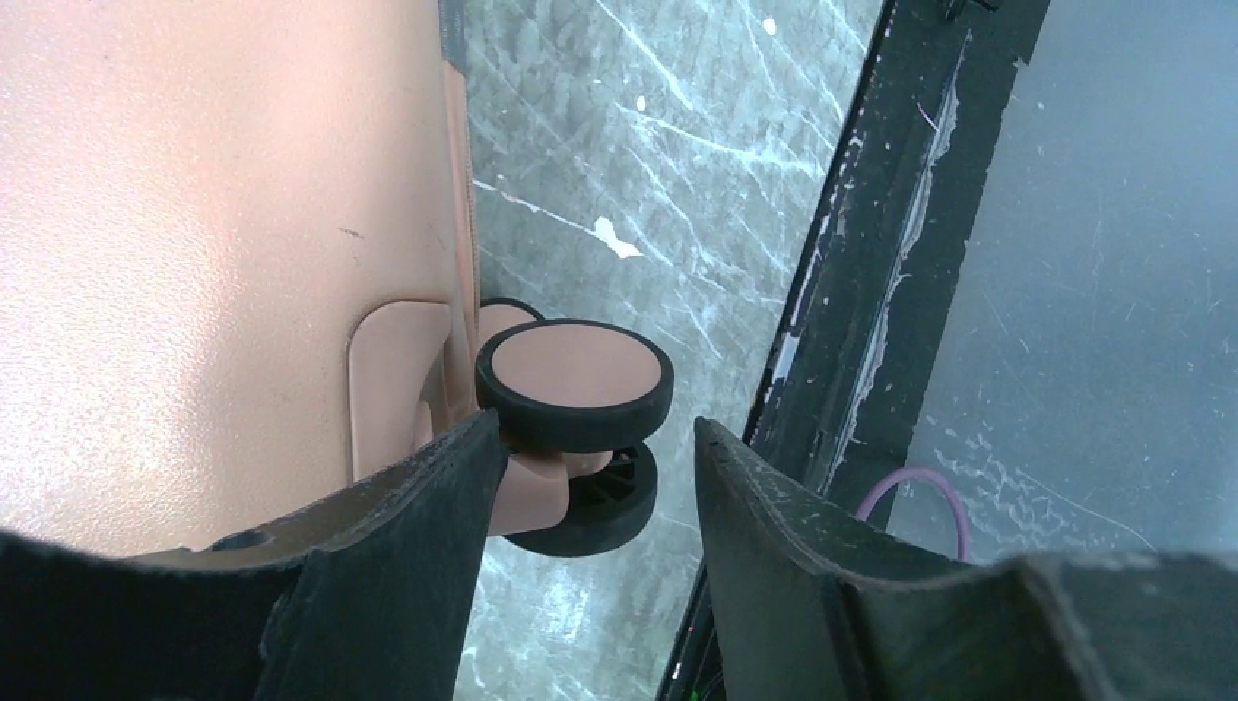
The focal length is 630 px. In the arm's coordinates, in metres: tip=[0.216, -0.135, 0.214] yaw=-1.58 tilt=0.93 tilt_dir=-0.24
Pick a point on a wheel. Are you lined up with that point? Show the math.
Wheel: pixel (612, 503)
Spot straight below the gripper: (584, 425)
Error right in the picture ~ 0.013 m
Error up in the picture ~ -0.024 m
Picture right, in the arm's axes = (cos(yaw), sin(yaw)) = (cos(-1.58), sin(-1.58)) = (-0.009, -1.000)
Picture up, in the arm's axes = (-sin(yaw), cos(yaw)) = (1.000, -0.009)
Move = error right * picture right + error up * picture up = 0.013 * (-0.009, -1.000) + (-0.024) * (1.000, -0.009) = (-0.024, -0.013) m
Target = tip + move = (0.216, -0.135) + (-0.024, -0.013) = (0.192, -0.148) m
Length of the move = sqrt((-0.024)**2 + (-0.013)**2) = 0.027 m
Lined up (within 0.02 m)? 0.027 >= 0.02, so no
